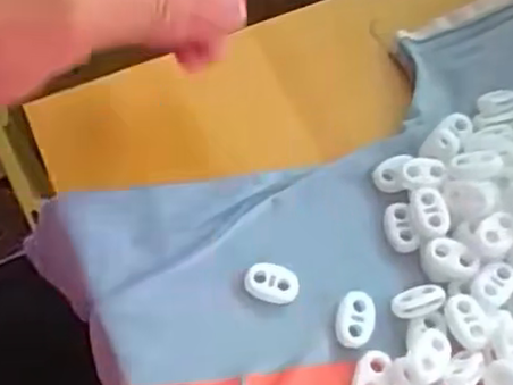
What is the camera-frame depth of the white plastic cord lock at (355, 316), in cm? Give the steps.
Edge pixels: (355, 290), (355, 349)
Real span across the line of sight ≈ 2.4 cm
Span in the image = 349 - 290 = 59 px
Focal length ≈ 790 px
Depth = focal length · real span / span in the image = 790 · 2.4 / 59 = 32.1 cm
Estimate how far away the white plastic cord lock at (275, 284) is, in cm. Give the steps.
Edge pixels: (242, 285), (300, 285)
Real span across the line of sight ≈ 2.4 cm
Span in the image = 300 - 242 = 58 px
Depth = focal length · real span / span in the image = 790 · 2.4 / 58 = 32.7 cm
